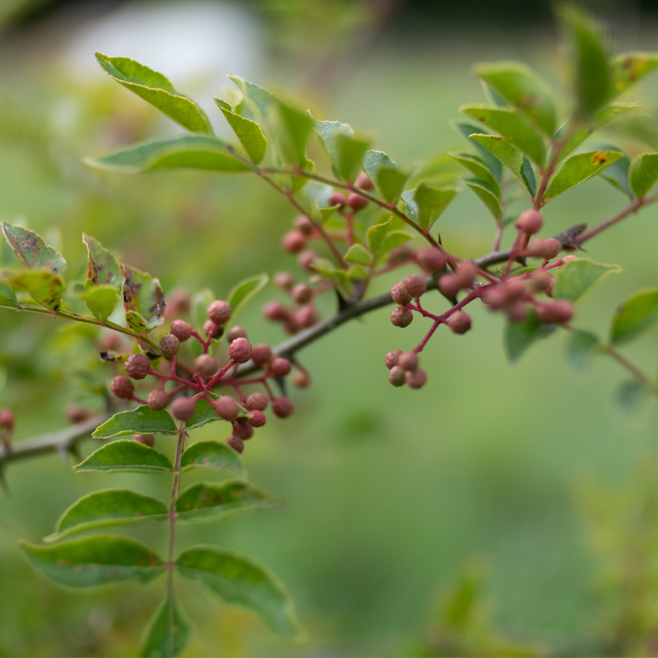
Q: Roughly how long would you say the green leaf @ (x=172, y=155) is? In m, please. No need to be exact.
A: 0.03 metres
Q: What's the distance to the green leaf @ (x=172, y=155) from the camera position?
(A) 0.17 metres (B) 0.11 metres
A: A
